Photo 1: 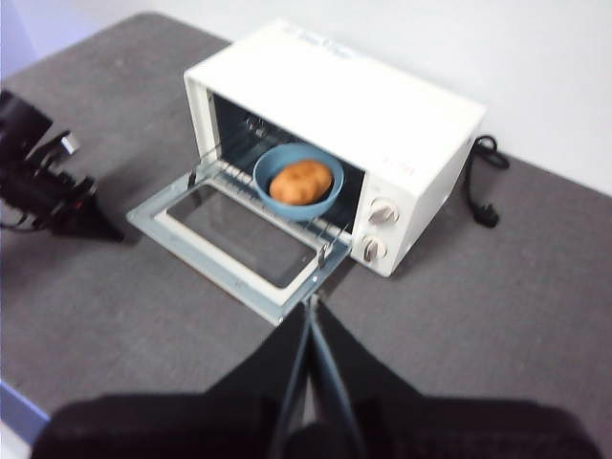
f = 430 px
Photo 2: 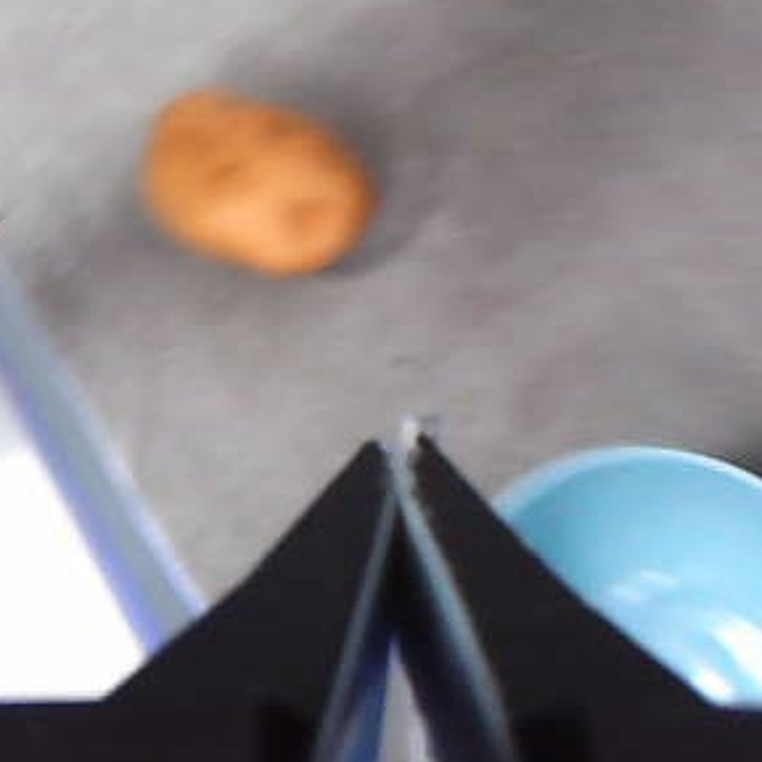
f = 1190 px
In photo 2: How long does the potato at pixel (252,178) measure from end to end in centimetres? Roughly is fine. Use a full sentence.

The estimate for the length of the potato at pixel (252,178) is 9 cm.

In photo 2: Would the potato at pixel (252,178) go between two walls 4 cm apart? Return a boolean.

False

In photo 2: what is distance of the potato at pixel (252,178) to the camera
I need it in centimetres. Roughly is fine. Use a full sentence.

The estimated depth of the potato at pixel (252,178) from the camera is 42 cm.

